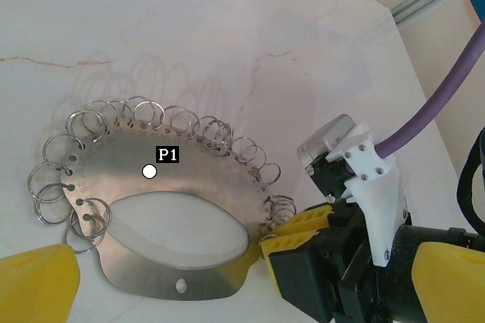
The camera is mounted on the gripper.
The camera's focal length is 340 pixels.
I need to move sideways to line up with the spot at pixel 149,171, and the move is 6.5 centimetres to the left.
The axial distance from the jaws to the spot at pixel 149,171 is 13.1 centimetres.
